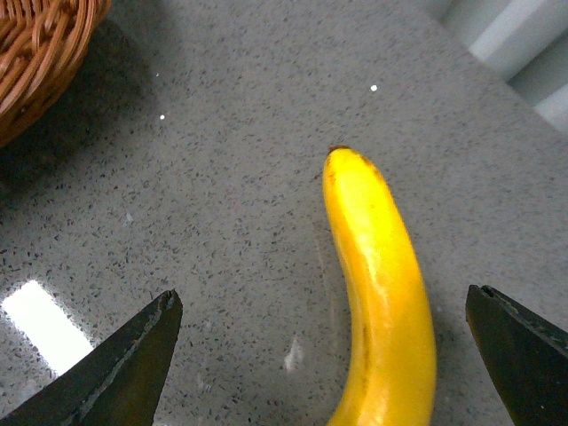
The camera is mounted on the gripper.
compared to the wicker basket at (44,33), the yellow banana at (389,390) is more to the right in this shot.
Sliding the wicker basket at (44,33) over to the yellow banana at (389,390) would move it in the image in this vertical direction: down.
